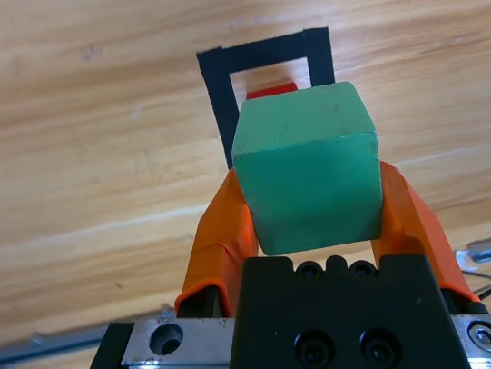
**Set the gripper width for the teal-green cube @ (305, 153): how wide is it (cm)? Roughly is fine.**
4 centimeters

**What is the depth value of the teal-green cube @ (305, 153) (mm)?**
105 millimeters

